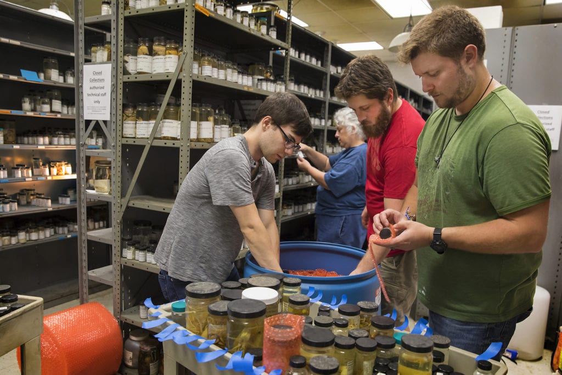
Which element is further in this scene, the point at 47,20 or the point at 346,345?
the point at 47,20

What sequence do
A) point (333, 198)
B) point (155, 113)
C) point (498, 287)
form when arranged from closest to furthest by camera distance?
point (498, 287), point (155, 113), point (333, 198)

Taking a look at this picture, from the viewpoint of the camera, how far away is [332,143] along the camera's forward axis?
18.1 ft

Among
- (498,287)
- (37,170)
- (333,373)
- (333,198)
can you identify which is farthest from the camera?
(37,170)

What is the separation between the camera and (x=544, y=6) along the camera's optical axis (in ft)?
20.3

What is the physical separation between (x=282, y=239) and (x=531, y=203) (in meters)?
4.05

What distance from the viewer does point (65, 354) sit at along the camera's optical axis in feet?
7.38

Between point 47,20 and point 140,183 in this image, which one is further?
point 47,20

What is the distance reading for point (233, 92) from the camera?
298cm

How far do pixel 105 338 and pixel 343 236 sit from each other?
1.95 m

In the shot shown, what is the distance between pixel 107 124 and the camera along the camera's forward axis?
4004mm

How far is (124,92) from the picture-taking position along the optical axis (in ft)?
8.33

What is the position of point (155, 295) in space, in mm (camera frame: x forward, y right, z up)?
(2846, -924, -793)

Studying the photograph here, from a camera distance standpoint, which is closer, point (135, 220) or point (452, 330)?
point (452, 330)

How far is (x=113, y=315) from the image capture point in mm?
2615

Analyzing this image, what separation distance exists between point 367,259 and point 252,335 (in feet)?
2.93

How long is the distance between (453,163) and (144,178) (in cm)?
209

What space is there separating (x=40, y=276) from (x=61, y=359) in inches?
103

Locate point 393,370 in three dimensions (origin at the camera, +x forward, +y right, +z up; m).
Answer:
(0.84, 0.24, -0.40)

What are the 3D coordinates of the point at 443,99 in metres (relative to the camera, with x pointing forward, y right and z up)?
(1.24, 0.52, 0.28)

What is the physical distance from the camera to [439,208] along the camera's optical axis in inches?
51.9

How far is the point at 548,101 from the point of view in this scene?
3.27 metres

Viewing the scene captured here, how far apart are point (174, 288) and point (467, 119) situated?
138 centimetres
